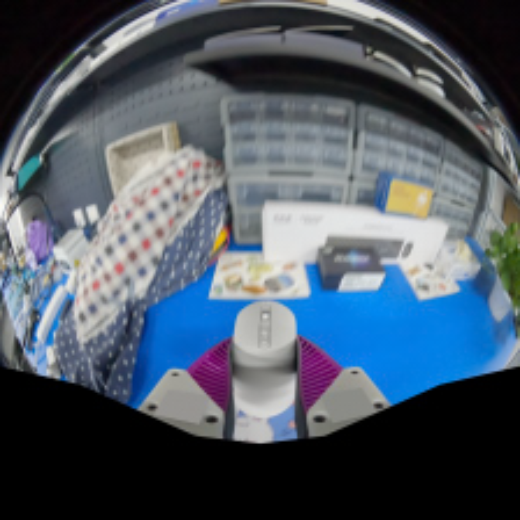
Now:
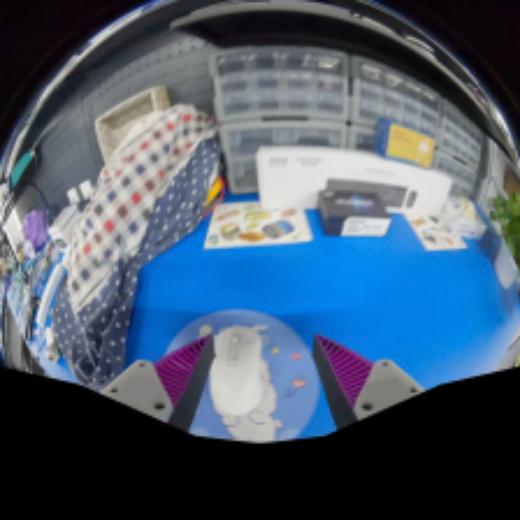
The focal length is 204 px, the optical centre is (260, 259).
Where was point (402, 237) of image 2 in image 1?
[396, 289]
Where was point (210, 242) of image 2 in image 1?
[214, 292]
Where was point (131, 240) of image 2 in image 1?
[139, 283]
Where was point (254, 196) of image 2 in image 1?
[257, 247]
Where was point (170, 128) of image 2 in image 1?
[180, 175]
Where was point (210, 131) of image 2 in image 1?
[218, 179]
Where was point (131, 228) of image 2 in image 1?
[140, 272]
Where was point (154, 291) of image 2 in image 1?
[160, 334]
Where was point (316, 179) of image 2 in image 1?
[317, 236]
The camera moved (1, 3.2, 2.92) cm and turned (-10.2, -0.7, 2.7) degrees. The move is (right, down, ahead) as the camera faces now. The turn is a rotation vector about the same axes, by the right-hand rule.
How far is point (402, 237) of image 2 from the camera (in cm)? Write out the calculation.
In image 1: (396, 289)
Lens distortion: too large to triangulate
Depth by eye ≈ 36.9 cm
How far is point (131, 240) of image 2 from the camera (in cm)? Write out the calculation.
In image 1: (139, 283)
Lens distortion: too large to triangulate
Depth by eye ≈ 32.5 cm
